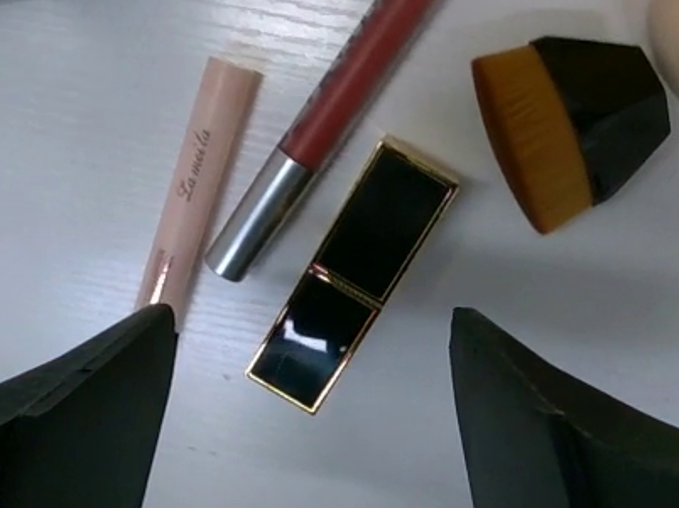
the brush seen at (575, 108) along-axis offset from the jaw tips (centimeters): 4
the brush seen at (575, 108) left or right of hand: right
